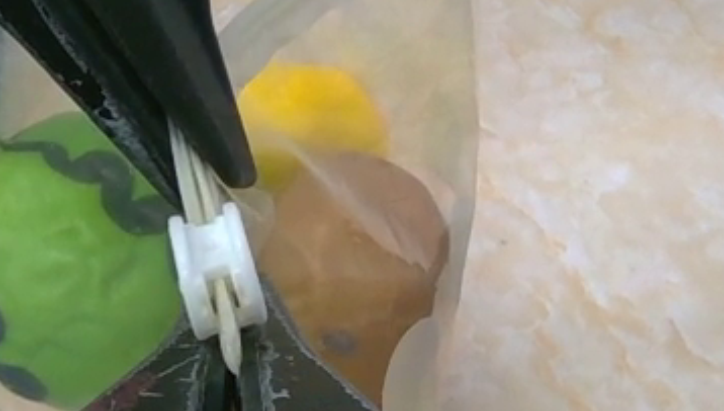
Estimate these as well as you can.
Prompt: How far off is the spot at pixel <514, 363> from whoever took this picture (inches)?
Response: 15.3

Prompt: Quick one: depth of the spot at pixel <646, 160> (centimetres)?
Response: 45.7

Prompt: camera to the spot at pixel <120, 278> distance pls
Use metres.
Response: 0.196

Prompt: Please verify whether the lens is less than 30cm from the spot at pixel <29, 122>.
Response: Yep

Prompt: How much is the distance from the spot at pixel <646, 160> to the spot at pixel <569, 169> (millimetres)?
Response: 40

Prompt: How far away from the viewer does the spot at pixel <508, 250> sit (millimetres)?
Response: 422

